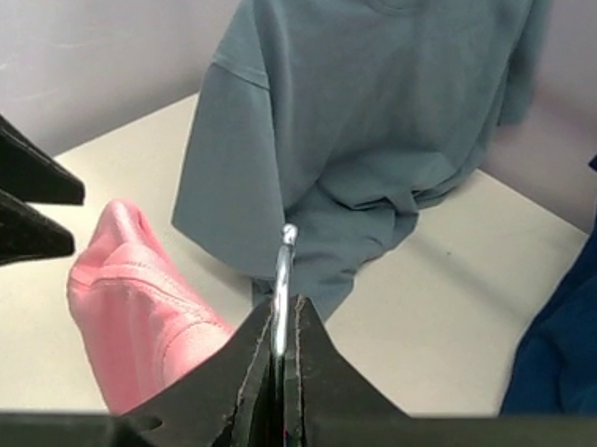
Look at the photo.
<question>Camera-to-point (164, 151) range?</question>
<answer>around 919 millimetres</answer>
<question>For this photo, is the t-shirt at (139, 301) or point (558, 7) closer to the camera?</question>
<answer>the t-shirt at (139, 301)</answer>
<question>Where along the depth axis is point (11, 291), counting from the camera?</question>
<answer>around 729 millimetres</answer>
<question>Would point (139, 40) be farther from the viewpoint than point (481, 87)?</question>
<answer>yes</answer>
